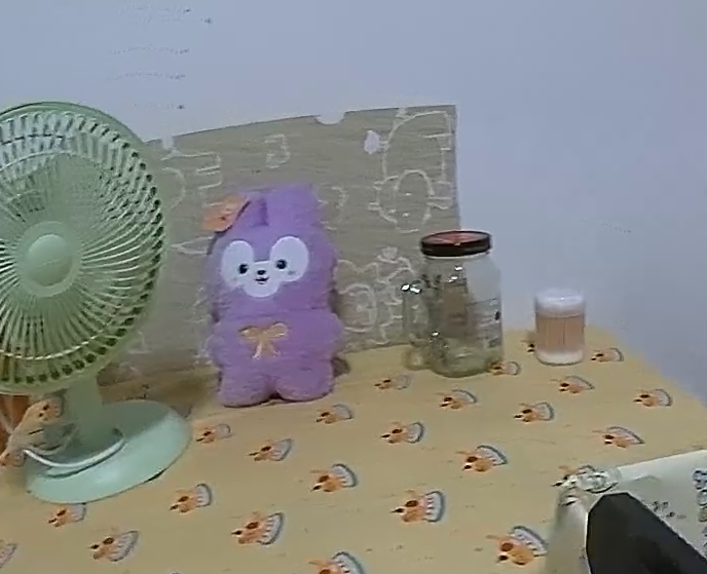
the depth at the surface at (506, 476)? -> 44.2 centimetres
The surface at (505, 410) is how far from the camera? -> 54.9 centimetres
Which of the surface at (65, 320) or the surface at (290, 464) is the shorter distance from the camera? -> the surface at (65, 320)
For this image, determine the depth of the surface at (691, 249). -> 76.0 centimetres
